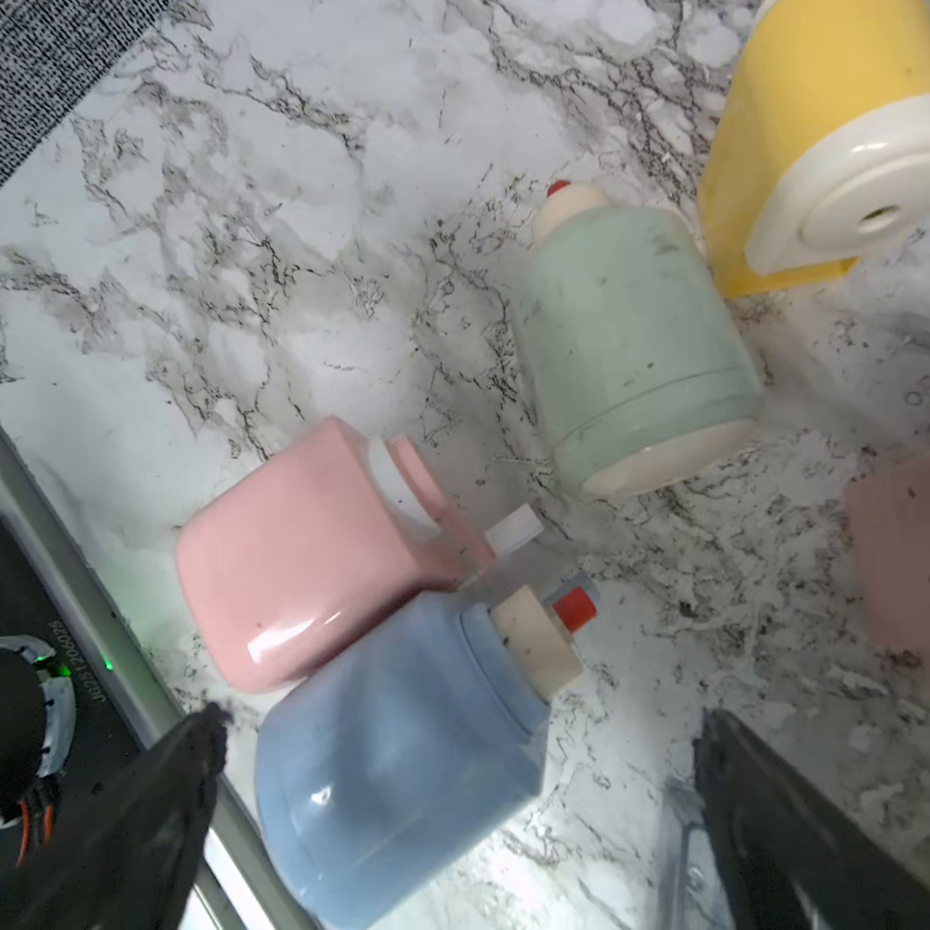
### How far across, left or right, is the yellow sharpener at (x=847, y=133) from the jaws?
I'd say 9.9 cm to the right.

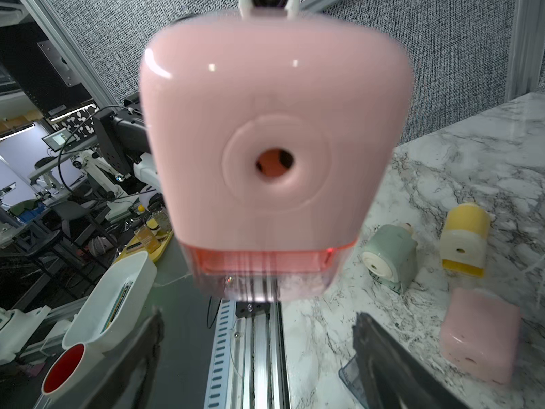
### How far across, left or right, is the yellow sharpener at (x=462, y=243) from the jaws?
I'd say 27.0 cm to the right.

